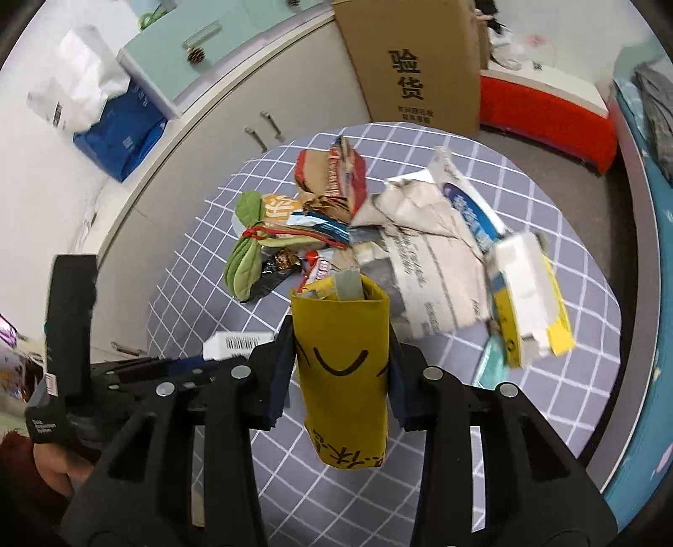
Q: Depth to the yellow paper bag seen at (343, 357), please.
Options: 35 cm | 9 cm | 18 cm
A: 9 cm
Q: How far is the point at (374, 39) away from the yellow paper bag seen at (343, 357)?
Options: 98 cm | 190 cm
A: 98 cm
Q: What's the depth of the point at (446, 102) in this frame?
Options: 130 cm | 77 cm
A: 77 cm
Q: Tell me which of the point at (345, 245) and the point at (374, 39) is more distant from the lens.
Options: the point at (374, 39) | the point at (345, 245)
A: the point at (374, 39)
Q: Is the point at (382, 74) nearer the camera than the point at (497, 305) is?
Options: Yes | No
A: No
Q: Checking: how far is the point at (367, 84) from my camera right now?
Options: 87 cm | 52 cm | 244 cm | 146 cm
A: 87 cm
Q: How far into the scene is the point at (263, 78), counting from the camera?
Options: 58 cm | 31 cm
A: 58 cm
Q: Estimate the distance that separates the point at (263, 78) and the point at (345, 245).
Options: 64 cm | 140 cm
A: 64 cm
